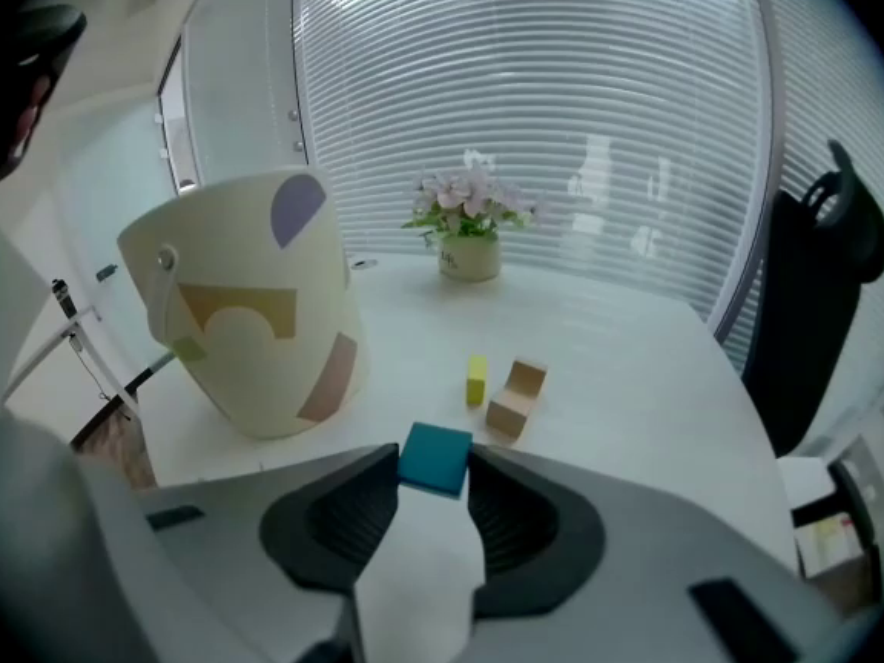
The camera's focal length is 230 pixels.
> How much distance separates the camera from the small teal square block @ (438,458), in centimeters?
Around 10.6 centimeters.
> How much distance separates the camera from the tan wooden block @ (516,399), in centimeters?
Around 16.9 centimeters.
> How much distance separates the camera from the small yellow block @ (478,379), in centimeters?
Around 18.2 centimeters.
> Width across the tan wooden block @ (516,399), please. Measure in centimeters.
Close to 2.8 centimeters.
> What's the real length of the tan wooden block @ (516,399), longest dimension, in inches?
It measures roughly 2.4 inches.
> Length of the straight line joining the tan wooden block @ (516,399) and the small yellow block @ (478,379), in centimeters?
That's roughly 3.4 centimeters.
